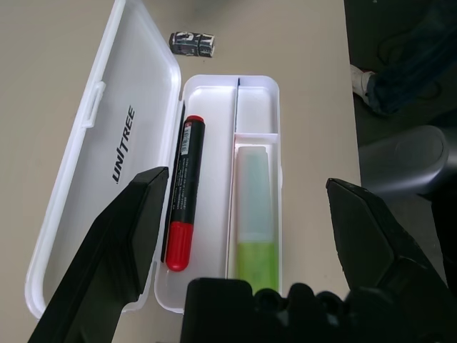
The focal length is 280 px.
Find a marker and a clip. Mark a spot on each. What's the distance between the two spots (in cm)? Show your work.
Marker: pixel (184, 193), depth ≈ 21.7 cm
Clip: pixel (191, 43), depth ≈ 28.5 cm
Offset in the image plane ≈ 14.6 cm
Depth offset = 28.5 − 21.7 = 6.8 cm
Distance = √(offset in the image plane² + depth offset²) = √(14.6² + 6.8²) = 16.1 cm
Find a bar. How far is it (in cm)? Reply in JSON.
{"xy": [255, 214], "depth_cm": 21.7}
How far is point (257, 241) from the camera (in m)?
0.206
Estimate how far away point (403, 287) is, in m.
0.073
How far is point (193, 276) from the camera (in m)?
0.203
